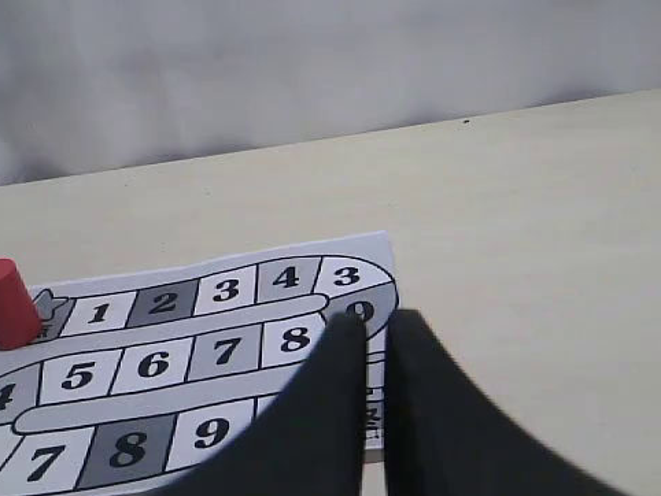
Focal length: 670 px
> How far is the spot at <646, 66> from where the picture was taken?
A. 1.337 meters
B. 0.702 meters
B. 0.702 meters
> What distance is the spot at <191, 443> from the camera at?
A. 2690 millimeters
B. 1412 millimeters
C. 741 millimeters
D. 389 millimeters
D. 389 millimeters
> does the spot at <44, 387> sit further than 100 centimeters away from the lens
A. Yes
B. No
B. No
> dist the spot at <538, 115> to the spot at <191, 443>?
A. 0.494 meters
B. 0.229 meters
A. 0.494 meters
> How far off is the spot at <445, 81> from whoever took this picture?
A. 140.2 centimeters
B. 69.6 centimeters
B. 69.6 centimeters
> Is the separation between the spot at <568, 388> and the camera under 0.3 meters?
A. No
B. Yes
A. No
